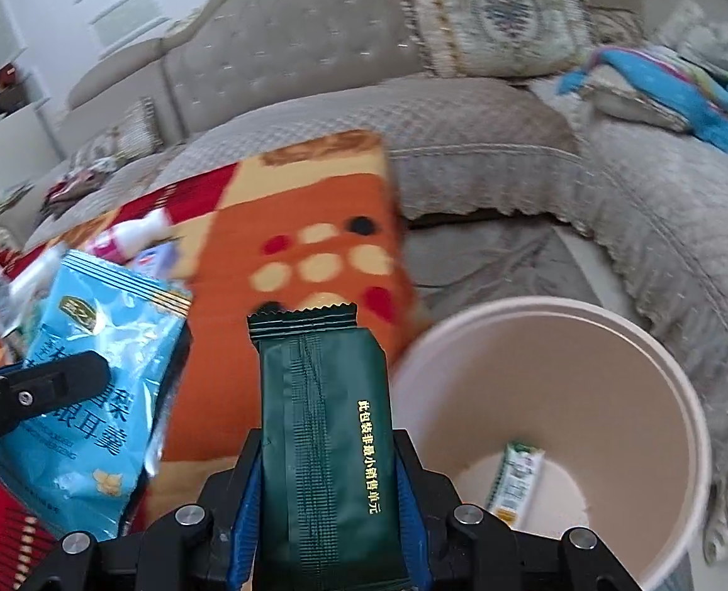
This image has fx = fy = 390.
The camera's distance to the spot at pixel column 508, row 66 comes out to one hundred sixteen centimetres.
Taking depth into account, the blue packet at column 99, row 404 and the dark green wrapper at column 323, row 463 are ten centimetres apart.
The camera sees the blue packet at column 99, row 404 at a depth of twelve centimetres.
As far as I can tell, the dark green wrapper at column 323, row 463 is nine centimetres from the camera.
